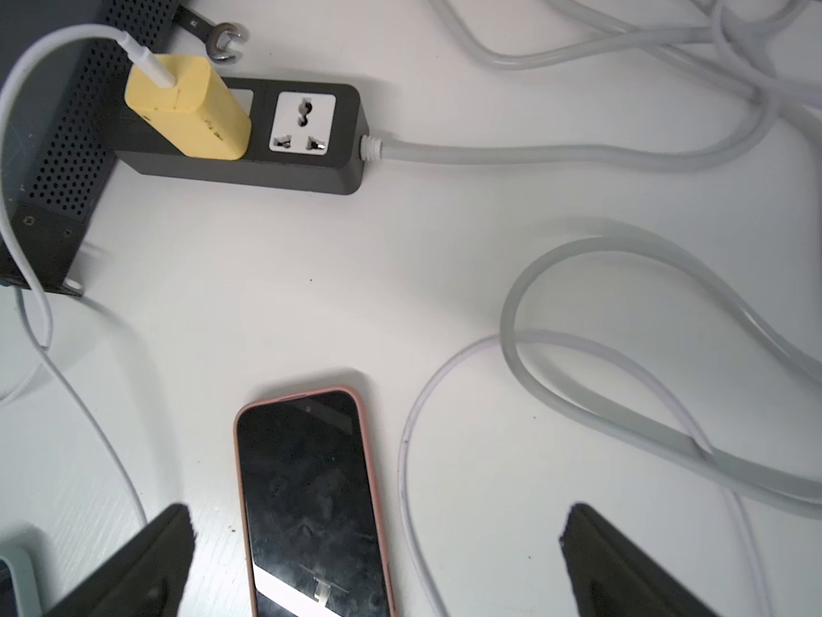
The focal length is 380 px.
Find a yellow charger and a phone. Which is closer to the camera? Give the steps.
Yellow charger: pixel (194, 113), depth ~ 17.8 cm
Phone: pixel (311, 512), depth ~ 20.4 cm
Comparison: 17.8 < 20.4
Closer to the camera: yellow charger
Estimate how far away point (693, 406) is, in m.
0.20
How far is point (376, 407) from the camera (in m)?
0.22
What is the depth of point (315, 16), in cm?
26.0
